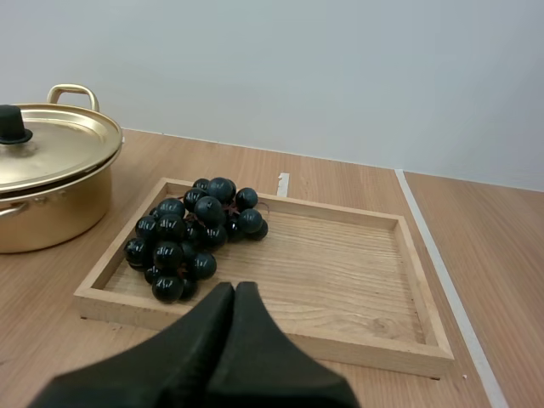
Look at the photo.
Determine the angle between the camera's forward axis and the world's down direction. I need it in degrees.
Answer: Around 55 degrees.
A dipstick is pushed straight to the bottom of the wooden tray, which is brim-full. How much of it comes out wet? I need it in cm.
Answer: Around 1.6 centimeters.
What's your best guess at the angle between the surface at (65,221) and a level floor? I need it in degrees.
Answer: Around 77 degrees.
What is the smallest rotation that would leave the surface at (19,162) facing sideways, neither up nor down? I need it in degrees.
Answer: Around 85 degrees.
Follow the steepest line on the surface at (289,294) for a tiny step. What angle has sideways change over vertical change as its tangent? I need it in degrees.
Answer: Around 90 degrees.
